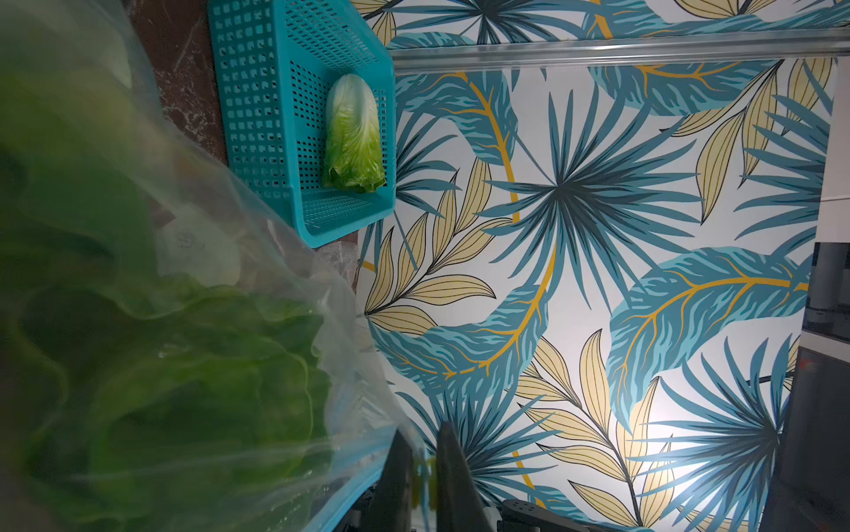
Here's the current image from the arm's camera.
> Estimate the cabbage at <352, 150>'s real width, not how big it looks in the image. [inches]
3.5 inches.
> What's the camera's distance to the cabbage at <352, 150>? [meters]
0.487 meters.
